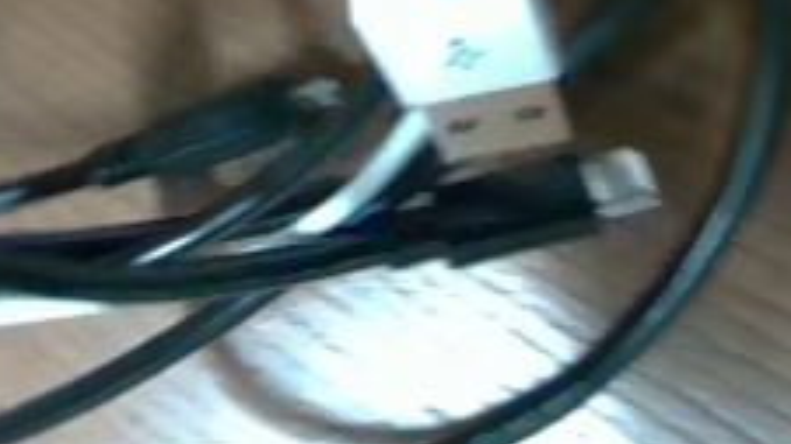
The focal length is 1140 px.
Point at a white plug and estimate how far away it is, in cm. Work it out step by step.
Position in the image: (460, 40)
Opposite edges: (384, 69), (551, 32)
Apparent size = sqrt((551 - 384)^2 + (69 - 32)^2) = 171 px
Real size: about 1.6 cm
Depth = focal length * real size / apparent size = 1140 * 1.6 / 171 = 10.7 cm
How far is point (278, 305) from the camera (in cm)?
16.0
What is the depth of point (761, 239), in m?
0.13
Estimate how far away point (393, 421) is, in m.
0.15
